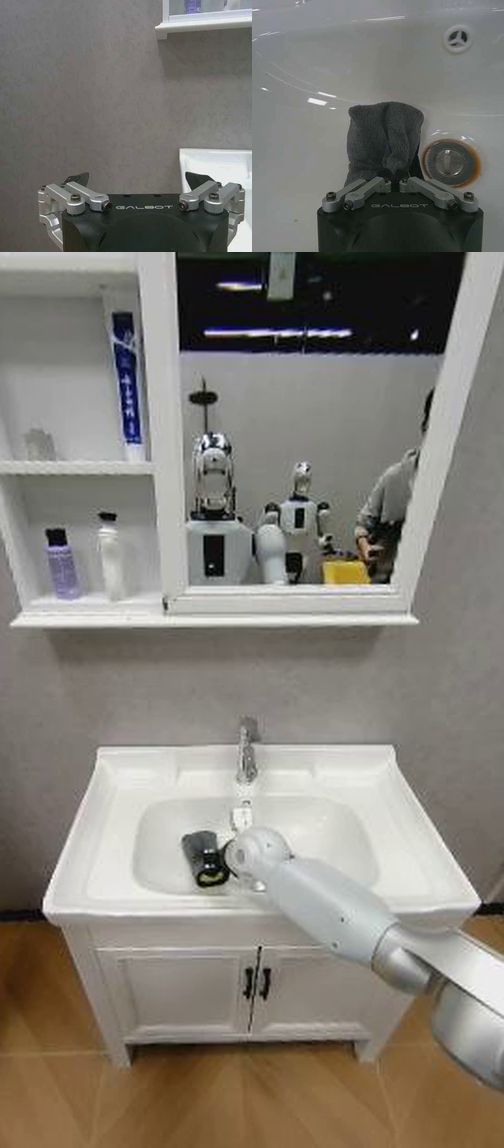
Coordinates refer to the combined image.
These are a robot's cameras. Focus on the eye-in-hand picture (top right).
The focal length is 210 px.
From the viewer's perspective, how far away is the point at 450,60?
8.74 inches

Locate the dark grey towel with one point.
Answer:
[383,141]

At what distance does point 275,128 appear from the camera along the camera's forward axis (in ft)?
0.905

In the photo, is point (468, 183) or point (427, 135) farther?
point (427, 135)

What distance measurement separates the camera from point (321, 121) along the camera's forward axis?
28.1 centimetres

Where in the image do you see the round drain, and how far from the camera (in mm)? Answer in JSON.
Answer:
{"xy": [451, 161], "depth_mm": 241}

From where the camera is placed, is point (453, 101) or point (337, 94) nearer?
point (453, 101)

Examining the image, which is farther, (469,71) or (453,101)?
(453,101)

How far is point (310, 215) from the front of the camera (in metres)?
0.233

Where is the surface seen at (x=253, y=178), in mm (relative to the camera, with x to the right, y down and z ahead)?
(-157, 67, 260)

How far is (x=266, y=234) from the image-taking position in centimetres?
22.9

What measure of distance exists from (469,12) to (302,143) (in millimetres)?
243

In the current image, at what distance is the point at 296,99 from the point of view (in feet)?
0.920

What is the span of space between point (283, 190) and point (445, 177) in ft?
0.645

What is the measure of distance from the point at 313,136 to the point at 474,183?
0.681 ft

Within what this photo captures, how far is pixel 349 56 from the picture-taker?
24.7 cm

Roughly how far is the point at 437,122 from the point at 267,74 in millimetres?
229

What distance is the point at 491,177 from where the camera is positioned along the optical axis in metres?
0.222

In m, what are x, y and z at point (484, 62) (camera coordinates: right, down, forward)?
(0.113, -0.068, 0.214)
